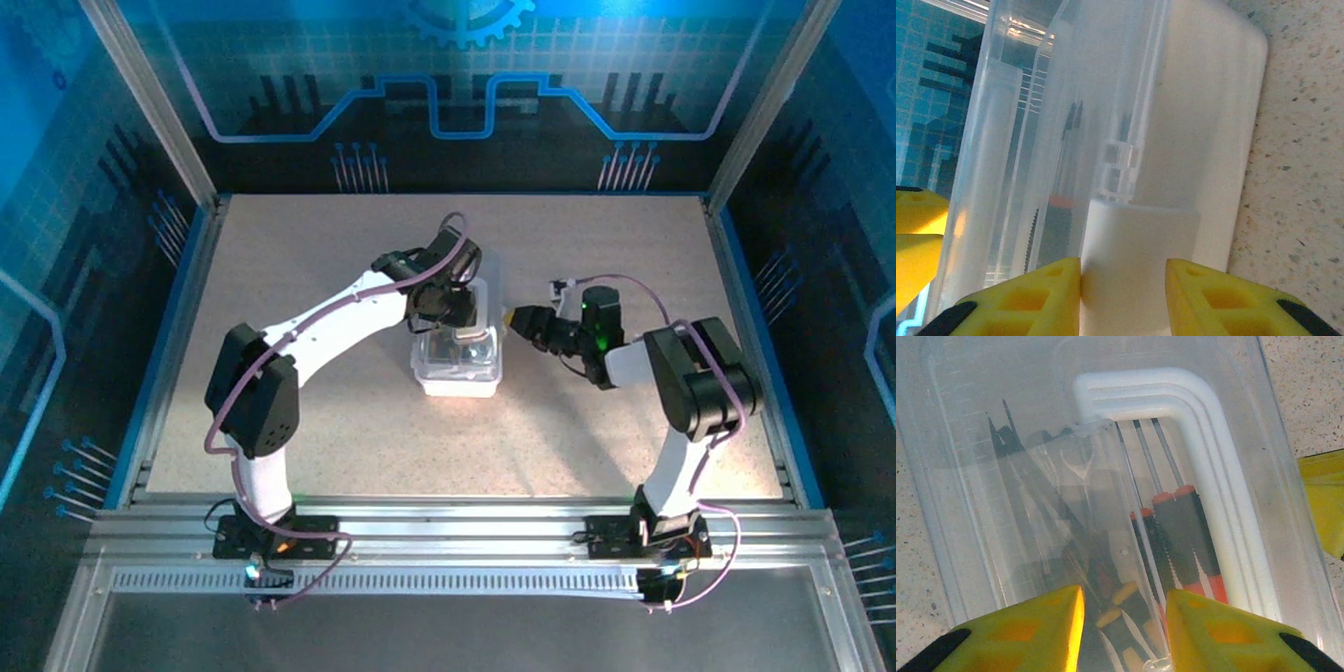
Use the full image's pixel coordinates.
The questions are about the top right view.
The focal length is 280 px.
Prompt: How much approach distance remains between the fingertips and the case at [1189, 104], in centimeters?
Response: 4.1 centimeters.

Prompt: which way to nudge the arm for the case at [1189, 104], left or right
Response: Right.

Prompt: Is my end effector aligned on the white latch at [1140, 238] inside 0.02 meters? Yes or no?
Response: Yes.

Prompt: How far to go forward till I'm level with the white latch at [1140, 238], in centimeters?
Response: 0.8 centimeters.

